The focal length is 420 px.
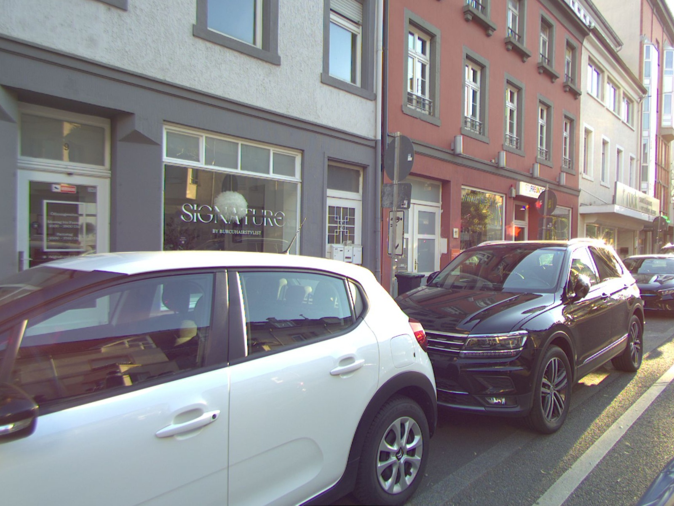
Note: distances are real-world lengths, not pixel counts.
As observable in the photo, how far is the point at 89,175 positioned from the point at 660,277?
11.7m

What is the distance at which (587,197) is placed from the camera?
16.9 metres

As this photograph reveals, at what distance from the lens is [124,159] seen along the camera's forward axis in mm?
5606

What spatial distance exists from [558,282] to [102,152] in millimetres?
5866

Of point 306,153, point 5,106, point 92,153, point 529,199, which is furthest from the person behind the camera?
point 529,199

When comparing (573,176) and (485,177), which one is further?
(573,176)

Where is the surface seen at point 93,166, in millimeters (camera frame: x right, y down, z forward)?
(-3255, -1115, 5711)

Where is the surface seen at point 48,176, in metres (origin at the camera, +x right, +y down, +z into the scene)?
(-3.63, -0.93, 5.39)

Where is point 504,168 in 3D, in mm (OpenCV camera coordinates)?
(4923, -2395, 12064)

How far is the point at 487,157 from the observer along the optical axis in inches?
453

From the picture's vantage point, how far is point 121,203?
5604 millimetres

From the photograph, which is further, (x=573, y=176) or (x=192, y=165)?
(x=573, y=176)

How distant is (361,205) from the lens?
854cm

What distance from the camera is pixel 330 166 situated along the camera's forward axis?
26.0 feet

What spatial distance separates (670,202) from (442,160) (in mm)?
27652

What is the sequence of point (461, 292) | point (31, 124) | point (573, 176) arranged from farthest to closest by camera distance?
point (573, 176)
point (31, 124)
point (461, 292)

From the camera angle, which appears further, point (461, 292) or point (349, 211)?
point (349, 211)

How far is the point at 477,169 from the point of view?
36.8 feet

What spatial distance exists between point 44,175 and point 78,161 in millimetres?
427

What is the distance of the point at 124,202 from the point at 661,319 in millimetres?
10739

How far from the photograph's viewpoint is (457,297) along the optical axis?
3.97 m

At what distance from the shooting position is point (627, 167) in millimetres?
20926

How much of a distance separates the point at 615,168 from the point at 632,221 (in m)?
2.73
